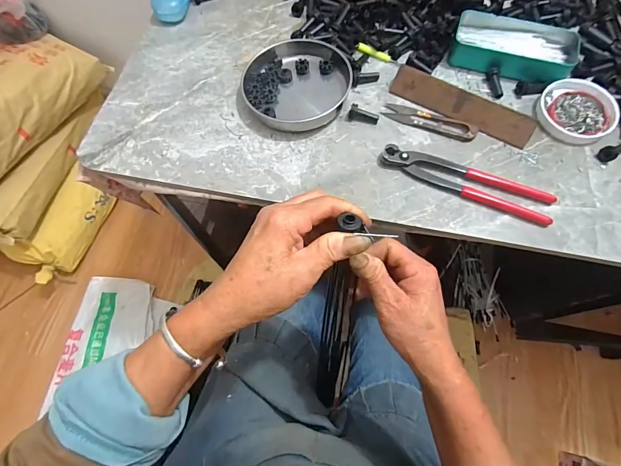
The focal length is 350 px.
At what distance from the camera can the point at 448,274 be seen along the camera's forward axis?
1169 mm

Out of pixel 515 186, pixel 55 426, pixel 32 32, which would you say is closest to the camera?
pixel 55 426

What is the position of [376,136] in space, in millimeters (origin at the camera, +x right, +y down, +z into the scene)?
(84, -123, 450)

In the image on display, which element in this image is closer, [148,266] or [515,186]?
[515,186]

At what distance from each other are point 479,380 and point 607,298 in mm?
521

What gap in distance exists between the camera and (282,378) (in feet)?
1.584

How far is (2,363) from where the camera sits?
3.757 ft

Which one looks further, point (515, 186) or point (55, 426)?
point (515, 186)

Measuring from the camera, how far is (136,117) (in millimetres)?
472

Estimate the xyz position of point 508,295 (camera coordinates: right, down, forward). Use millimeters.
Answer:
(658, 207, 1164)

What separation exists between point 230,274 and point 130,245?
113.8 centimetres

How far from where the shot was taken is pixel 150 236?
1.230 m

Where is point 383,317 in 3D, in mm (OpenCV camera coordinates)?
(61, 70, 294)

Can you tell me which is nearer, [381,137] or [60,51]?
[381,137]

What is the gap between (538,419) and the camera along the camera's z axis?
104.3cm

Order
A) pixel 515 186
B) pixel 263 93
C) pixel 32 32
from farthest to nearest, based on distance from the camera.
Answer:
pixel 32 32, pixel 263 93, pixel 515 186

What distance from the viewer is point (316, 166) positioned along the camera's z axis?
0.433 metres

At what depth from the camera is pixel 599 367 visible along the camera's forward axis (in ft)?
3.576

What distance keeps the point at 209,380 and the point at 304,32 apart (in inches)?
20.85

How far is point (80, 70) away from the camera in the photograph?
3.490 ft

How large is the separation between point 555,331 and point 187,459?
3.562 ft

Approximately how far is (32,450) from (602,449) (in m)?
1.375

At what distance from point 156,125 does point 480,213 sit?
42.4 cm
